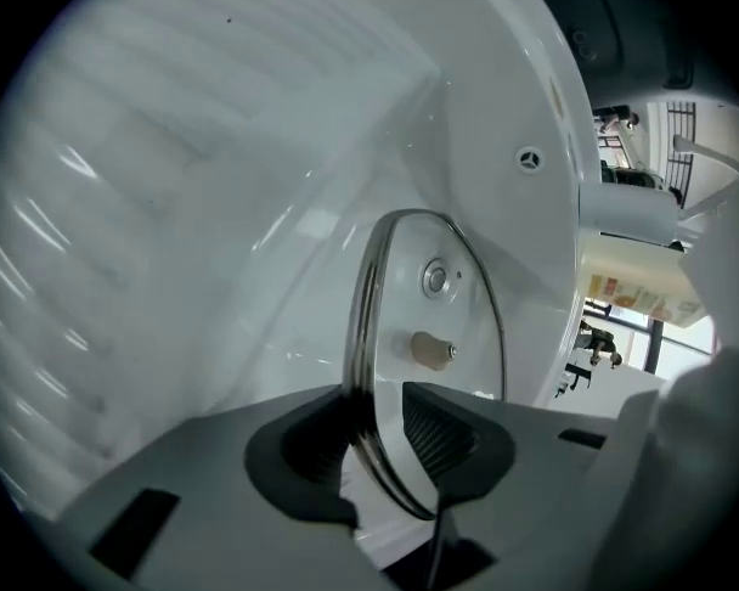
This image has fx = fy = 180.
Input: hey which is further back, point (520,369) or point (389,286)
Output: Point (520,369).
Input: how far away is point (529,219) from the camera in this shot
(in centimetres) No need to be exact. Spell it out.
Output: Sixteen centimetres.
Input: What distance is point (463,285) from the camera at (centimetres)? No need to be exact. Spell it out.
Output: Twenty-seven centimetres.
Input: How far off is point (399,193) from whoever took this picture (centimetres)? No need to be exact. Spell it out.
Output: Seventeen centimetres.
